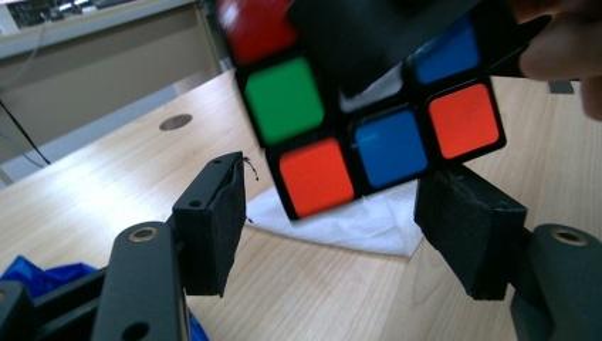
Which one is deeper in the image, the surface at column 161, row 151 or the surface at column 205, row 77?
The surface at column 205, row 77 is further away.

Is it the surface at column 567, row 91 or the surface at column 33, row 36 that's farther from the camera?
I think the surface at column 33, row 36.

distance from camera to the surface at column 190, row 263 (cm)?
Around 7.4 centimeters.

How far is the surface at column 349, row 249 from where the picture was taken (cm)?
Maybe 22.1 centimeters.

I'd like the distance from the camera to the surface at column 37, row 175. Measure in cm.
Depth: 38.9 centimeters.

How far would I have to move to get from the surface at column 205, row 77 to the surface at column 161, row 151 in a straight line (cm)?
Roughly 159.4 centimeters in a straight line.

